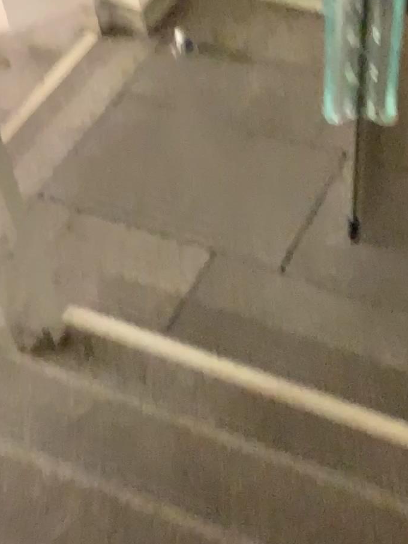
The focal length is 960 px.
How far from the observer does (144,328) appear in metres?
2.73

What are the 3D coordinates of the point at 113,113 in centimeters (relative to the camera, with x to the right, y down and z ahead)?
(-32, -57, 346)

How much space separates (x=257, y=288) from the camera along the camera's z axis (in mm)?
2858

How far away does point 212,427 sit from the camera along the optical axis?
2265 mm

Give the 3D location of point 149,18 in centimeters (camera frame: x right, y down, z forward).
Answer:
(-21, -99, 378)

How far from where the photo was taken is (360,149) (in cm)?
301

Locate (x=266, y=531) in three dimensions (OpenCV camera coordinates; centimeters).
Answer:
(13, 54, 200)

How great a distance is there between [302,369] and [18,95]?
168 centimetres

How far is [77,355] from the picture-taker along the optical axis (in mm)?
2576

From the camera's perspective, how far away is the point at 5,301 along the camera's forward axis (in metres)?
2.44

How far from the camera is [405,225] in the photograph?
2.97 meters

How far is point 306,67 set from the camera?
11.5 ft

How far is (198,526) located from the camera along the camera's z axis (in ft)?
6.13
